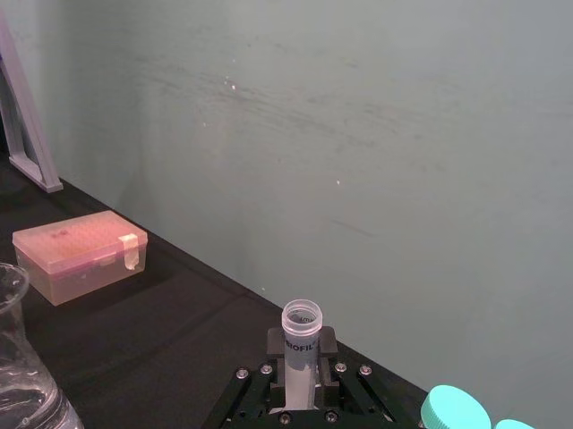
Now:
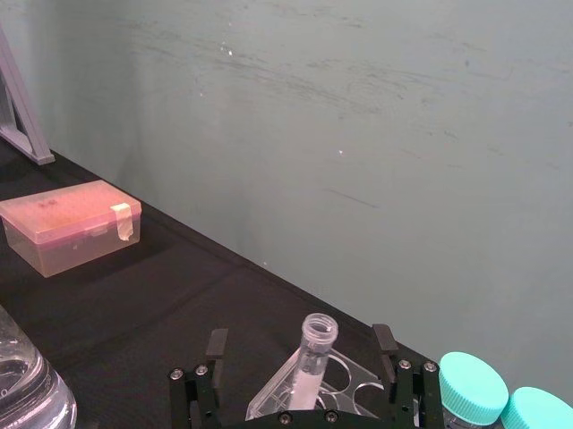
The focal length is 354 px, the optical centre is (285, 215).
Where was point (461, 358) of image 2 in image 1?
[448, 391]
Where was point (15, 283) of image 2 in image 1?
[26, 311]
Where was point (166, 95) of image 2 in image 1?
[171, 124]
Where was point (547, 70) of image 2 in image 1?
[530, 110]
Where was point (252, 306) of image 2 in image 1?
[252, 335]
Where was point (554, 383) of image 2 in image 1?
[551, 414]
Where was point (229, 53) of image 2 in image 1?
[232, 87]
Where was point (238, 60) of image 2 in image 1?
[241, 94]
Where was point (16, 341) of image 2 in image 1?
[36, 372]
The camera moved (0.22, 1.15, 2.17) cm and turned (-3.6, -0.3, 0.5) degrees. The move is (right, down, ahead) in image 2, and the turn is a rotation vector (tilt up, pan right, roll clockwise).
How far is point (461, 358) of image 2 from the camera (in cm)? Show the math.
Match in image 1: (448, 391)
Lens distortion: small
Corrected for the turn = (448, 391) rotated by (3.6, 0.3, -0.5) degrees = (447, 363)
Shift in x = 447 - 461 = -14 px
Pixels from centre = 447 - 285 = 162 px
Depth = (focal length * move right - pixels from centre * move ahead) / shift = (354 * 0.22 - 162 * 2.17) / (-14) = (77.88 - 351.54) / (-14) = -273.66 / (-14) = 19.5 cm
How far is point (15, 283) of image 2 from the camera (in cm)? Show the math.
Match in image 1: (26, 311)
Lens distortion: small
Corrected for the turn = (26, 311) rotated by (3.6, 0.3, -0.5) degrees = (33, 289)
Shift in x = 33 - 15 = 18 px
Pixels from centre = 33 - 285 = -252 px
Depth = (focal length * move right - pixels from centre * move ahead) / shift = (354 * 0.22 - (-252) * 2.17) / 18 = (77.88 - (-546.84)) / 18 = 624.72 / 18 = 34.7 cm
